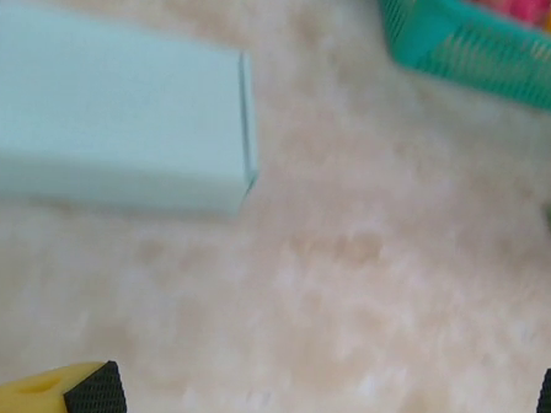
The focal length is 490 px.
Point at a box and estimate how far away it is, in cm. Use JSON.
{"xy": [83, 110], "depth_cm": 26.2}
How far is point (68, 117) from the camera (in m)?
0.256
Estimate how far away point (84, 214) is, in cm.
28.1
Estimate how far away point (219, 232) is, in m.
0.314
